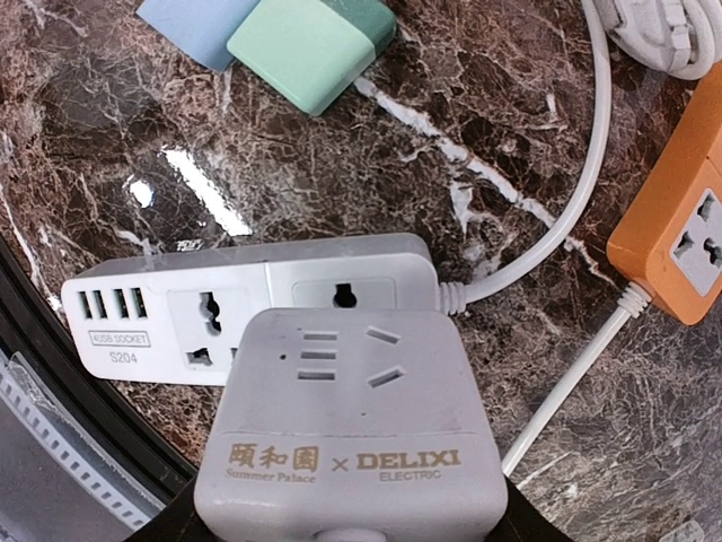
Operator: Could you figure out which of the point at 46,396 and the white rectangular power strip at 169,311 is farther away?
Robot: the point at 46,396
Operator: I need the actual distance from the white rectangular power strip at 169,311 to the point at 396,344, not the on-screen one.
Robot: 9.2 cm
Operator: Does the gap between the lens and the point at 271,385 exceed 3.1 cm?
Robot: yes
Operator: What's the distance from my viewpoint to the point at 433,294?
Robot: 12.5 cm
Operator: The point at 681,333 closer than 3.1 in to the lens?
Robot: no
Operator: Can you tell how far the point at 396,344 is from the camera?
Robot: 8.5 cm
